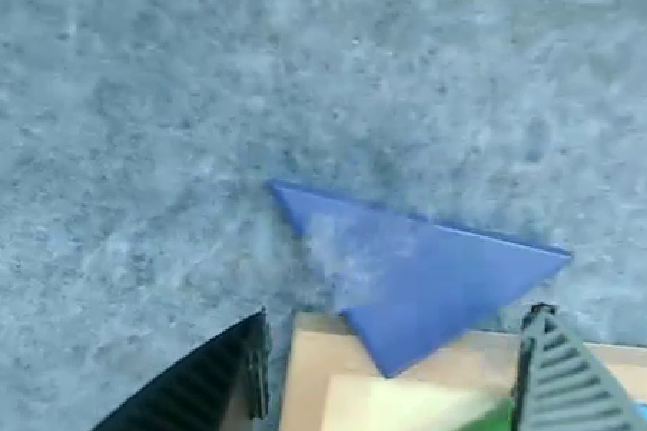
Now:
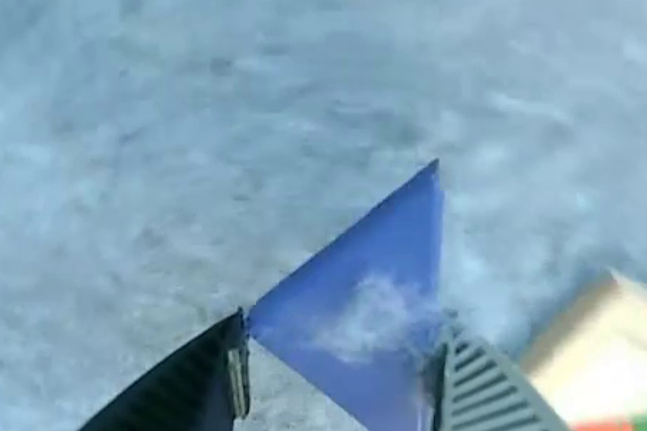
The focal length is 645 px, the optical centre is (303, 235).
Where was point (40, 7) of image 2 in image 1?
out of view
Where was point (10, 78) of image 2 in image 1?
out of view
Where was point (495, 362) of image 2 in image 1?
on the gripper
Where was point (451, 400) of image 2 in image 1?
on the gripper
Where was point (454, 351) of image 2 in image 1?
on the gripper
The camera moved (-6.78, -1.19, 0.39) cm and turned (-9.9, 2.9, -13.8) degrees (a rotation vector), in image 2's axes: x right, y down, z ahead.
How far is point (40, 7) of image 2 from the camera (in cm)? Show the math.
Match in image 1: out of view, so can't triangulate
Estimated depth ≈ 12.4 cm
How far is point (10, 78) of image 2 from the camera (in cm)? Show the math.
Match in image 1: out of view, so can't triangulate
Estimated depth ≈ 13.2 cm
